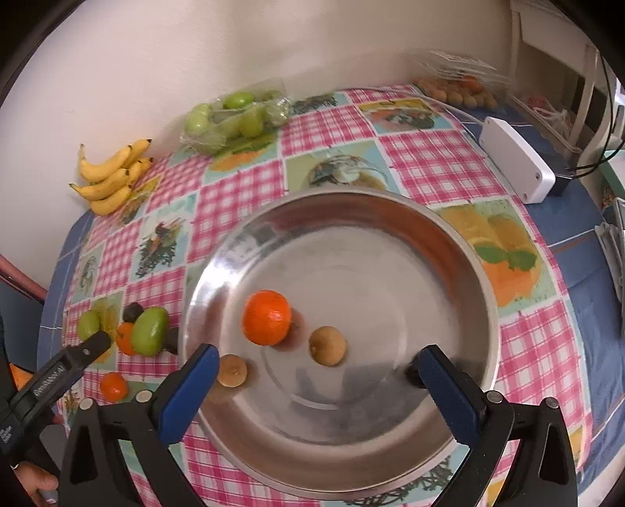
For my lab report, what is the width of the orange at column 265, row 323 (centimeters)? Number only. Answer: 3.3
The metal plate at column 370, row 265 and the orange at column 265, row 323: distance (centimeters)? Number only. Answer: 9.3
Depth check: which is nearer the camera, the orange at column 265, row 323 or the metal plate? Answer: orange
